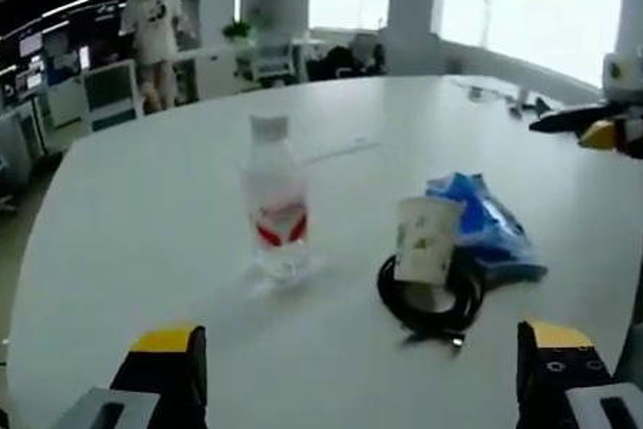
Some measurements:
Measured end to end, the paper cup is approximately 8.0 cm.
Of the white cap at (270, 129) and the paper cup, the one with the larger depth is the paper cup.
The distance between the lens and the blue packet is 32.3 cm.
